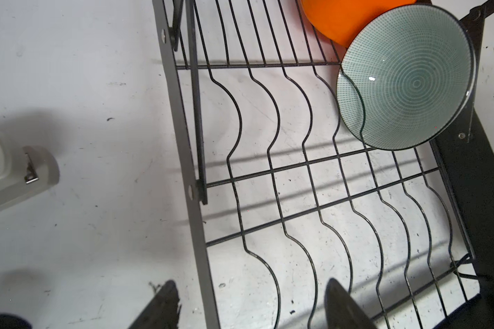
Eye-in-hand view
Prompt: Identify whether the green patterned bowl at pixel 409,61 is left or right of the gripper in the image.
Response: right

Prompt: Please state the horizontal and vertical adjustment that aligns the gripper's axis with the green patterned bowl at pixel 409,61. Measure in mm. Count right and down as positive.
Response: [145, -63]

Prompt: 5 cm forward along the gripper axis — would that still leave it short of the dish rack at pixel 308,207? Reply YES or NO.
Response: YES

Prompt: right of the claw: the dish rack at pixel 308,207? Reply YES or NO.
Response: YES

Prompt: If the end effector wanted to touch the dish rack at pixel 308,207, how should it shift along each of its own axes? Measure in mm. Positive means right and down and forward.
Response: [54, 46, 107]

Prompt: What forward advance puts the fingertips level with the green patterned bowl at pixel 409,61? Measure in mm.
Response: 160

